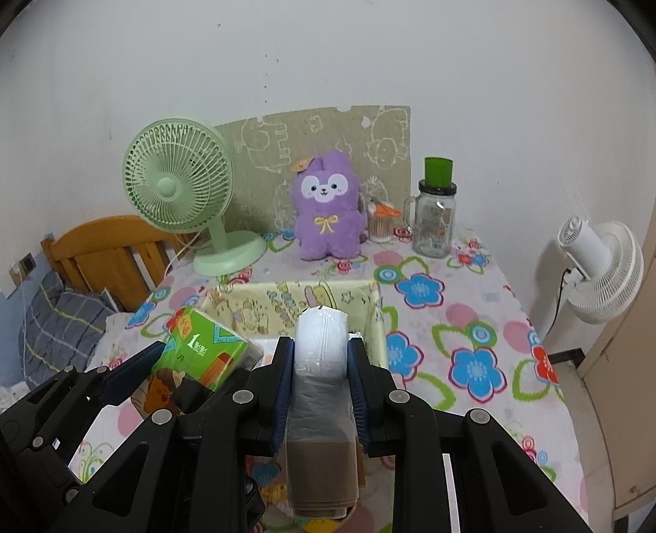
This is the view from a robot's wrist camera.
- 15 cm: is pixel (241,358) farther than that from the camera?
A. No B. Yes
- A
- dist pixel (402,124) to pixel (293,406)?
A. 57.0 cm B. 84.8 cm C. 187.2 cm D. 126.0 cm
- A
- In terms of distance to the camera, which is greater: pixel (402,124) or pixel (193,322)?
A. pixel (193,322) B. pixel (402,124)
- B
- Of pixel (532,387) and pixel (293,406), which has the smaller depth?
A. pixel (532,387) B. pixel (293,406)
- B
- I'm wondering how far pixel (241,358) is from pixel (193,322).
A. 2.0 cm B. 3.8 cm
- B
